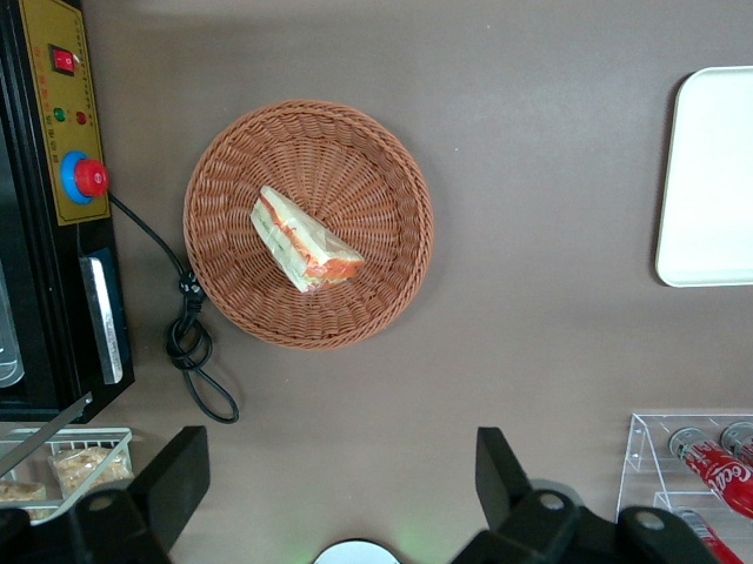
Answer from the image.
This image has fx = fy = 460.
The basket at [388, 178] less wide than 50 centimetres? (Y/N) Y
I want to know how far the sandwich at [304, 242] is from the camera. The depth is 48.4 centimetres.
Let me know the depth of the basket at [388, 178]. That's 55.0 centimetres.
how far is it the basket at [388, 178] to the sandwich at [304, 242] Around 14.0 centimetres, point to point.
